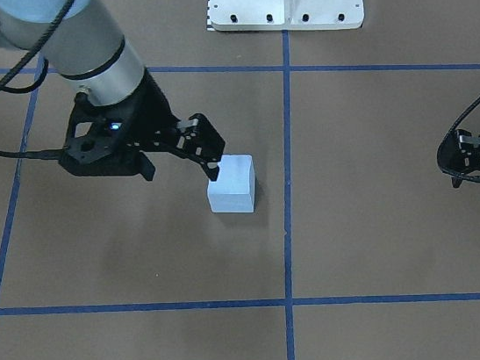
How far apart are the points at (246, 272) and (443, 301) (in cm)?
27.9
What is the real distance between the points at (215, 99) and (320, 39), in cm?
21.0
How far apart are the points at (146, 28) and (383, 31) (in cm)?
40.2
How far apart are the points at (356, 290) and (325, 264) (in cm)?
5.6
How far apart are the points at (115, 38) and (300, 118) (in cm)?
41.6
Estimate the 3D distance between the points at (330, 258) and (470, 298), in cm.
20.5
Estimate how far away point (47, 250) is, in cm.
84.8
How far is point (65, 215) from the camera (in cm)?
87.2
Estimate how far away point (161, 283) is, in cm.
84.0
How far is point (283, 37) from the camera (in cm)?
102.5
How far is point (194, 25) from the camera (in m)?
1.023
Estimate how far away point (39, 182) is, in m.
0.887
